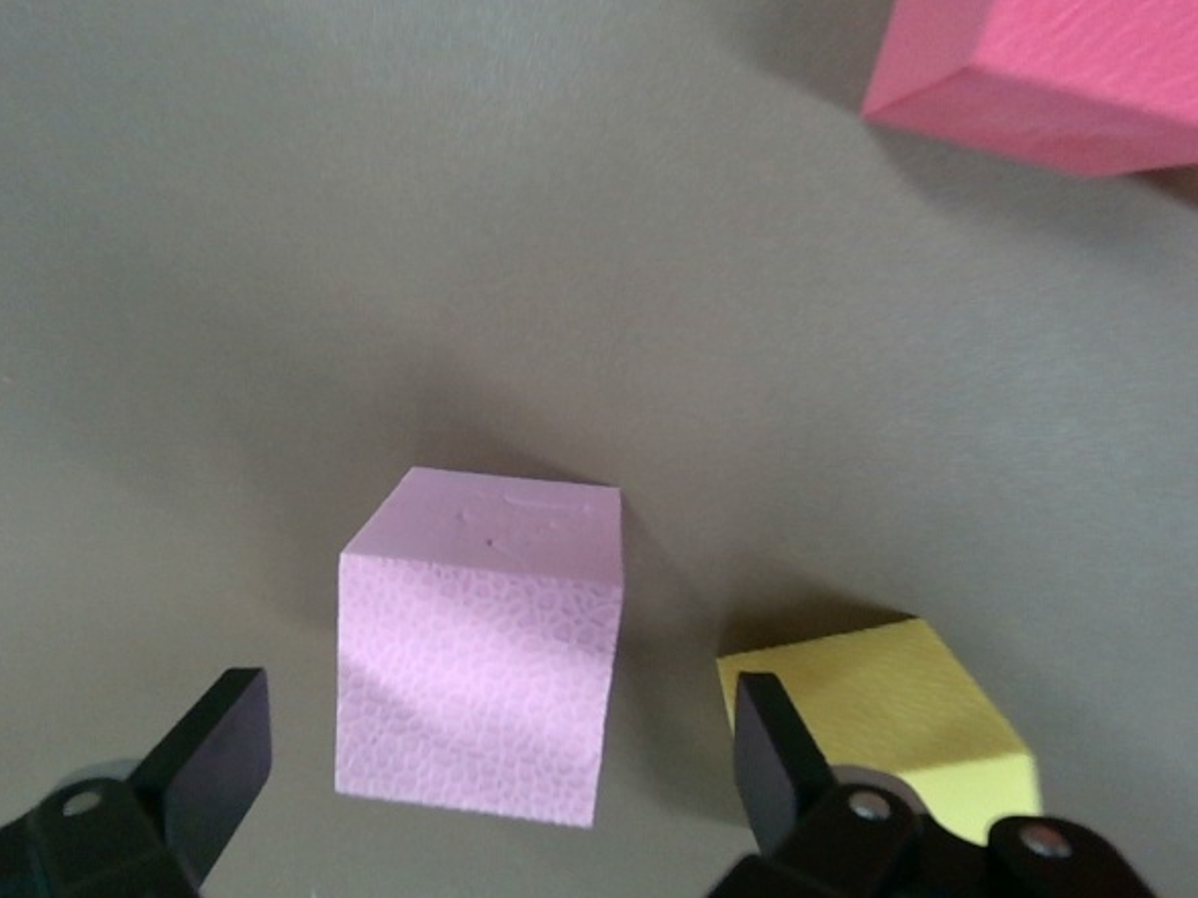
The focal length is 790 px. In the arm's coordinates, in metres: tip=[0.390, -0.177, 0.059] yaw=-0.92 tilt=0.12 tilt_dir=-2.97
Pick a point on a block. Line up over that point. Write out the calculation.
Block: pixel (478, 613)
Going straight down, the gripper lands at: (504, 702)
Offset right in the image ~ -0.005 m
Offset up in the image ~ 0.021 m
Image right, in the arm's axes = (cos(yaw), sin(yaw)) = (cos(-0.92), sin(-0.92)) = (0.606, -0.796)
Image up, in the arm's axes = (-sin(yaw), cos(yaw)) = (0.796, 0.606)
Move = offset right * image right + offset up * image up = -0.005 * (0.606, -0.796) + 0.021 * (0.796, 0.606) = (0.014, 0.017) m
Target = tip + move = (0.390, -0.177) + (0.014, 0.017) = (0.404, -0.160) m
Distance to move = sqrt(0.014**2 + 0.017**2) = 0.022 m
Lined up before moving (within 0.02 m)? 0.022 >= 0.02, so no
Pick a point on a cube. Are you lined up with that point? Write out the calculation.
Cube: pixel (886, 703)
Going straight down, the gripper lands at: (504, 702)
Offset right in the image ~ 0.091 m
Offset up in the image ~ -0.015 m
Image right, in the arm's axes = (cos(yaw), sin(yaw)) = (cos(-0.92), sin(-0.92)) = (0.606, -0.796)
Image up, in the arm's axes = (-sin(yaw), cos(yaw)) = (0.796, 0.606)
Move = offset right * image right + offset up * image up = 0.091 * (0.606, -0.796) + (-0.015) * (0.796, 0.606) = (0.043, -0.082) m
Target = tip + move = (0.390, -0.177) + (0.043, -0.082) = (0.433, -0.259) m
Distance to move = sqrt(0.043**2 + (-0.082)**2) = 0.093 m
Lined up (within 0.02 m)? 0.093 >= 0.02, so no
